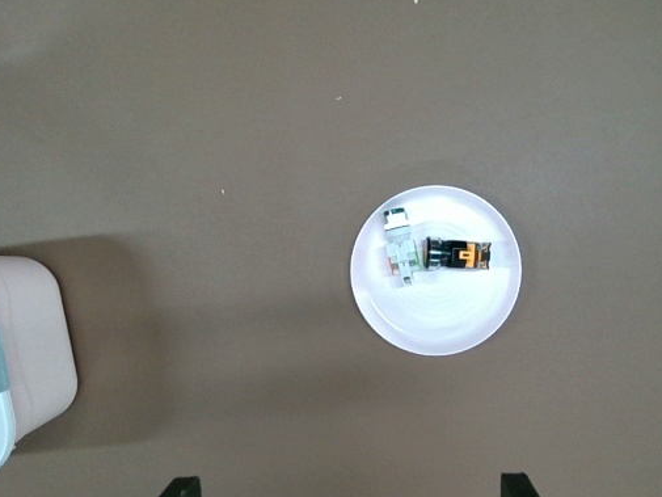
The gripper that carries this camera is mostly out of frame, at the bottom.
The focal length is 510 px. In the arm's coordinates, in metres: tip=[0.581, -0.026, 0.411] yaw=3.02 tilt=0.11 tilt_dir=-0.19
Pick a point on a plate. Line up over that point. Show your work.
Plate: pixel (452, 310)
Where the gripper would land: (412, 313)
Gap right in the image ≈ 0.045 m
Gap up in the image ≈ 0.003 m
Image right, in the arm's axes = (cos(yaw), sin(yaw)) = (cos(3.02), sin(3.02)) = (-0.993, 0.121)
Image up, in the arm's axes = (-sin(yaw), cos(yaw)) = (-0.121, -0.993)
Move = gap right × image right + gap up × image up = 0.045 × (-0.993, 0.121) + 0.003 × (-0.121, -0.993) = (-0.045, 0.002) m
New position = tip + move = (0.581, -0.026) + (-0.045, 0.002) = (0.536, -0.024) m
Distance to move = √((-0.045)² + 0.002²) = 0.045 m
Lined up before moving (within 0.02 m)? 0.045 ≥ 0.02, so no
